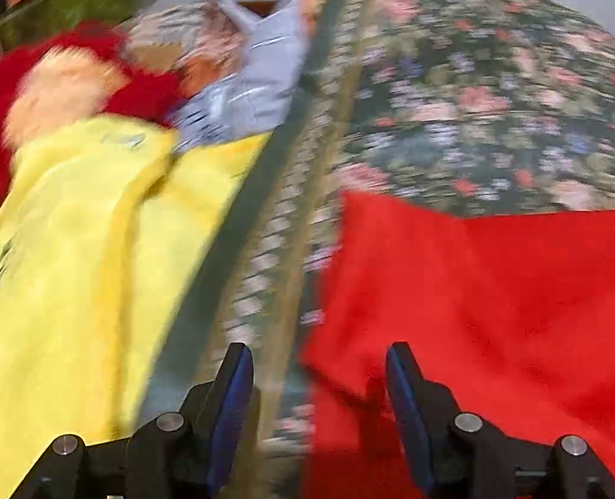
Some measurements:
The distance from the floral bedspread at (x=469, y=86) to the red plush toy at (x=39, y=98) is 48 cm.
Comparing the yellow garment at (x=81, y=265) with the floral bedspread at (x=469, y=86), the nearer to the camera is the yellow garment.
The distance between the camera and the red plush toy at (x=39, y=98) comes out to 28 cm.
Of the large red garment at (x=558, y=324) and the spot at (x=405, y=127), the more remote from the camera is the spot at (x=405, y=127).
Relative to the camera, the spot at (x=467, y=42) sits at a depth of 37 cm.
